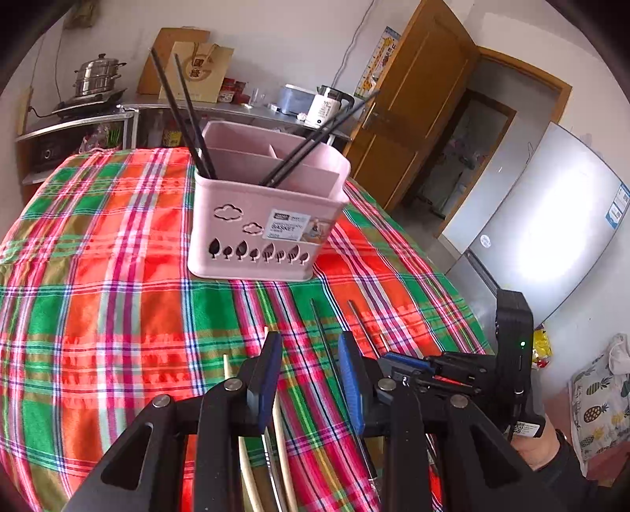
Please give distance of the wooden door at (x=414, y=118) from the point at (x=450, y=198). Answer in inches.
107.0 inches
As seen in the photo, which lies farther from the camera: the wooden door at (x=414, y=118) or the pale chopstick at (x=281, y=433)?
The wooden door
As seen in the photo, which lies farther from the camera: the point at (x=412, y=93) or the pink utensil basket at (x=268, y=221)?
The point at (x=412, y=93)
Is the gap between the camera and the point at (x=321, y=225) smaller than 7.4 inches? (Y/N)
N
